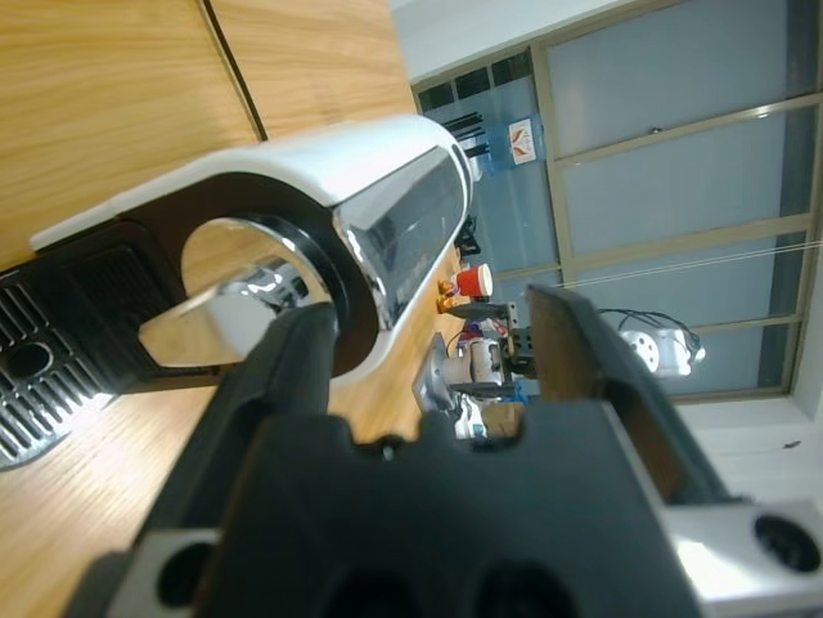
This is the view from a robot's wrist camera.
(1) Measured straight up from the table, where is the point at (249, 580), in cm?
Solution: 24.3
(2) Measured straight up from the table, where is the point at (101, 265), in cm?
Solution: 8.1
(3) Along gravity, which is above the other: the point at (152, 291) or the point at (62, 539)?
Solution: point at (152, 291)
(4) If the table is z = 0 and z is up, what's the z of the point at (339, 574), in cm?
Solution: 25.2
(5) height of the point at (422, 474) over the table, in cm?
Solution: 25.8
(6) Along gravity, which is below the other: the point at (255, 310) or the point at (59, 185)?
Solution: point at (59, 185)
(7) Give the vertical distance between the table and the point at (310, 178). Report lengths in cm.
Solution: 20.2
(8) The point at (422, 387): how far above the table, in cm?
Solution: 1.7
